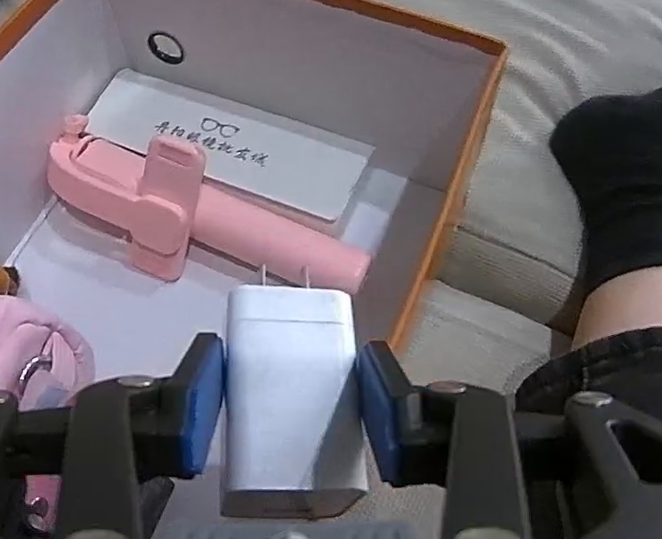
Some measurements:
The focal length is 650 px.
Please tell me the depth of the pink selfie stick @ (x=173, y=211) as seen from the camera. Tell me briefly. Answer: Close to 29.8 cm.
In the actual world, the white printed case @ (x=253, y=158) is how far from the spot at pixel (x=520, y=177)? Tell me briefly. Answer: 15.3 cm
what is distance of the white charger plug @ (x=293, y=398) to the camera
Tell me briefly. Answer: Estimated at 12.7 cm.
